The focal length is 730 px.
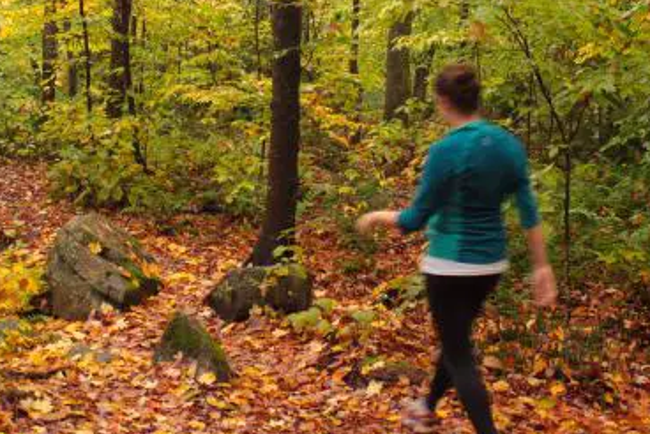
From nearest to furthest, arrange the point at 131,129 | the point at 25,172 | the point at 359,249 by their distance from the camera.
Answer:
the point at 359,249 < the point at 131,129 < the point at 25,172

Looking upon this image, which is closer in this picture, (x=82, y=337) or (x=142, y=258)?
(x=82, y=337)

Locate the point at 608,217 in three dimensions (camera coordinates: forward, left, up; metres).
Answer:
(8.78, -3.27, 0.00)

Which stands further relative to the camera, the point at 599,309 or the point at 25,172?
the point at 25,172

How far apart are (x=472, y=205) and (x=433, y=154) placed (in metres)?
0.32

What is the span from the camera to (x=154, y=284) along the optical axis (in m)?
8.62

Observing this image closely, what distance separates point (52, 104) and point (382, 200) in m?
7.38

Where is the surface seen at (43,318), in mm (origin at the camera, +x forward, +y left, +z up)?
(7702, 3032, -1093)

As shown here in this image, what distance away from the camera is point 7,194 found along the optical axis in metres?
13.2

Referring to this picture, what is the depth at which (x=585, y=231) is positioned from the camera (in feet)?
28.7

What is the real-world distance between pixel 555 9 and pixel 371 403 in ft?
12.7

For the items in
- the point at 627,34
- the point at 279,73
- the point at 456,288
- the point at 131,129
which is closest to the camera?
the point at 456,288

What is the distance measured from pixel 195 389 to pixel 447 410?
2.03 metres

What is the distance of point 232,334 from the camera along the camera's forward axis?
7.56 meters

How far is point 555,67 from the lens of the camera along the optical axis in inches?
304

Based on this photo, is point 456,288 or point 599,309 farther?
point 599,309

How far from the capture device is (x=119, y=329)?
7457 millimetres

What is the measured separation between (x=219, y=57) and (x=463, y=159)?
29.6ft

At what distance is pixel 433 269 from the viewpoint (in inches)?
152

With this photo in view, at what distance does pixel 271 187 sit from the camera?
27.6ft

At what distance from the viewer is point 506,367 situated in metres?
6.53

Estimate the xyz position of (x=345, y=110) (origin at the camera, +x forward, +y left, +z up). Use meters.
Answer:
(13.30, -0.36, 1.96)

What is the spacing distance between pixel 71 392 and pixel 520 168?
4.05 meters
